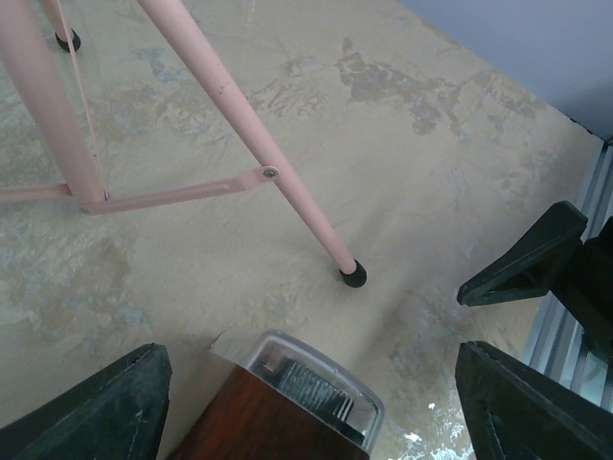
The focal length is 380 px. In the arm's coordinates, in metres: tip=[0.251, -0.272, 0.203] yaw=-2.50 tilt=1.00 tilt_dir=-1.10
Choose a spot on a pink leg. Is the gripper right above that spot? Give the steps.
Pink leg: at (24, 53)
Spot straight below the gripper: (246, 420)
Gap right in the picture: about -0.117 m
Gap up in the picture: about 0.125 m
Picture right, in the arm's axes = (cos(yaw), sin(yaw)) = (cos(-2.50), sin(-2.50)) = (-0.801, -0.598)
Picture up, in the arm's axes = (-sin(yaw), cos(yaw)) = (0.598, -0.801)
Move = gap right * picture right + gap up * picture up = -0.117 * (-0.801, -0.598) + 0.125 * (0.598, -0.801) = (0.168, -0.030) m
Goal = tip + move = (0.251, -0.272) + (0.168, -0.030) = (0.419, -0.302) m
Distance to move = sqrt(0.168^2 + (-0.030)^2) = 0.171 m
Lined up (within 0.02 m)? 0.171 >= 0.02, so no
